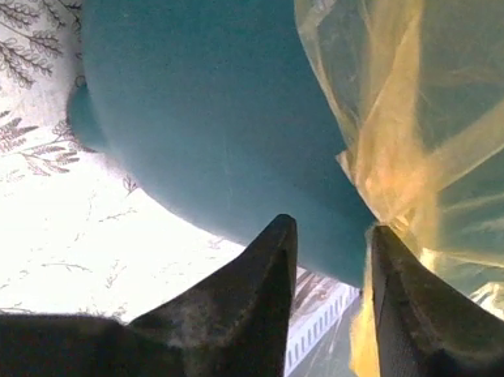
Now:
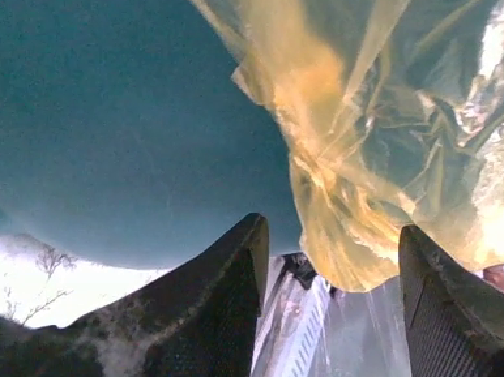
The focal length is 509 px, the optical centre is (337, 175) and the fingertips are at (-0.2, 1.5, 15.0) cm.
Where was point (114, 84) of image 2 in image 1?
[224, 86]
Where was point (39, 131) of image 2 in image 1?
[154, 93]
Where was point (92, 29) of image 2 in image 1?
[226, 38]
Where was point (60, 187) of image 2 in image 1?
[154, 140]
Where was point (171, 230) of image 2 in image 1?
[225, 213]
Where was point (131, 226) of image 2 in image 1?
[195, 193]
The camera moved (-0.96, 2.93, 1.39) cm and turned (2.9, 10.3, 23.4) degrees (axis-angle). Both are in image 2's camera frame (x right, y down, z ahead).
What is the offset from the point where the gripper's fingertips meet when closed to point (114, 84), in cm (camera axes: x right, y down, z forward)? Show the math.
Match in image 1: (224, 86)
Lens distortion: small
With the camera's turn undone = (224, 86) rotated by (-2.9, -10.3, -23.4) degrees = (103, 181)
Shift in y = 181 - 84 = 97 px
Pixels from centre = 181 - 175 = 6 px
Depth = (focal length * move down - pixels from centre * move ahead) / shift = (509 * 2.93 - 6 * 1.39) / 97 = (1491.37 - 8.34) / 97 = 1483.03 / 97 = 15.3 cm
Right of the camera = (x - centre x) * depth / focal length = (114 - 337) * 15.3 / 509 = -6.7 cm
Down from the camera = (y - centre y) * depth / focal length = (84 - 175) * 15.3 / 509 = -2.7 cm
Offset = (right, down, depth) - fingertips = (-6.7, -2.7, 15.3) - (-0.2, 1.5, 15.0) = (-6.5, -4.2, 0.3) cm
If I closed now, would that point be between the fingertips? no
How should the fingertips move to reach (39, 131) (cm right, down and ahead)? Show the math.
Match in image 1: (154, 93)
Lens distortion: small
With the camera's turn undone = (154, 93) rotated by (-2.9, -10.3, -23.4) degrees = (31, 218)
Shift in y = 218 - 131 = 87 px
Pixels from centre = 218 - 175 = 43 px
Depth = (focal length * move down - pixels from centre * move ahead) / shift = (509 * 2.93 - 43 * 1.39) / 87 = (1491.37 - 59.77) / 87 = 1431.6 / 87 = 16.5 cm
Right of the camera = (x - centre x) * depth / focal length = (39 - 337) * 16.5 / 509 = -9.7 cm
Down from the camera = (y - centre y) * depth / focal length = (131 - 175) * 16.5 / 509 = -1.4 cm
Offset = (right, down, depth) - fingertips = (-9.7, -1.4, 16.5) - (-0.2, 1.5, 15.0) = (-9.5, -2.9, 1.5) cm
If I closed now, would that point be between the fingertips? no
